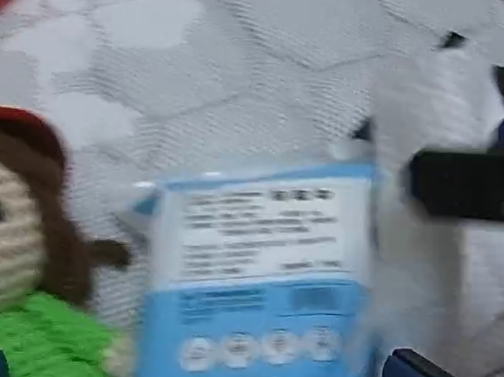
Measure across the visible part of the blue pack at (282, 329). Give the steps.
Real span ≈ 5.8 cm
Endpoints: (140, 328), (366, 330)
Apparent span = √((366 - 140)² + (330 - 328)²) = 226 px
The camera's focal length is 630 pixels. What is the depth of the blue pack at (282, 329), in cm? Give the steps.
Depth = focal length · real span / apparent span = 630 · 5.8 / 226 = 16.2 cm
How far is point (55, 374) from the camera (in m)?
0.157
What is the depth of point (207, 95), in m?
0.250
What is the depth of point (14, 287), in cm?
16.8
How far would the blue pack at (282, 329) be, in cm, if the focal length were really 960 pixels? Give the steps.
Depth = focal length · real span / apparent span = 960 · 5.8 / 226 = 24.6 cm
